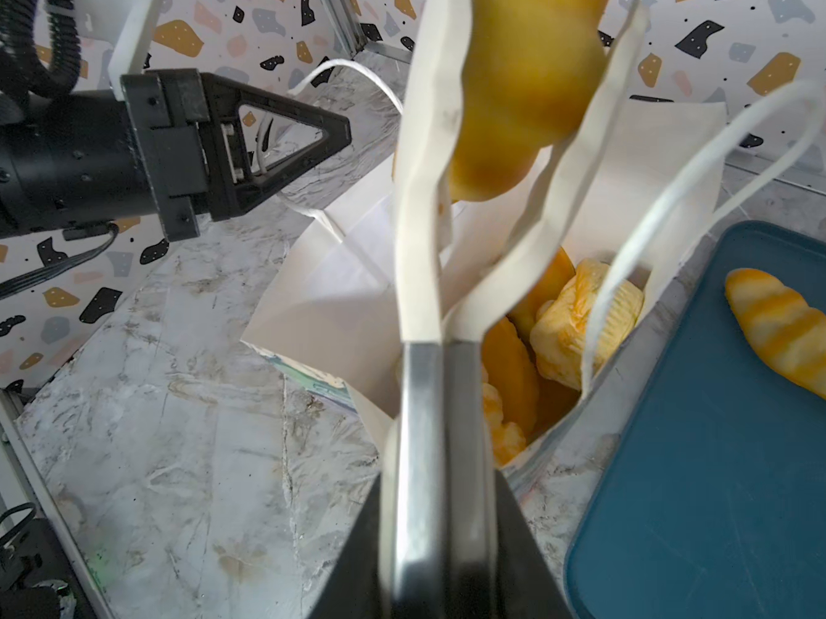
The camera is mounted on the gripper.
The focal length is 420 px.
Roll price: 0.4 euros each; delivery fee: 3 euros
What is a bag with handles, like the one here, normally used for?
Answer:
It is normally used for carrying shopping or other items.
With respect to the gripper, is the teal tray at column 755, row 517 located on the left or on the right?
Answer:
Right.
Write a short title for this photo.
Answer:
Robot grippers handling a bag of bread
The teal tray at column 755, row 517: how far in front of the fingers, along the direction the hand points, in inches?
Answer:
5.2 inches.
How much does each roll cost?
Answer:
Each roll costs 0.4 euros.
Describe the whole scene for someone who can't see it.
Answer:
A gripper holds a yellow-orange item above an open paper bag with white handles, and more bread-like items are inside the bag. The bag stands on a marbled surface, with a blue tray holding one item on the right. Another black robot gripper reaches in from the left, in front of a speckled wall.
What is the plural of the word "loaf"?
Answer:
Loaves
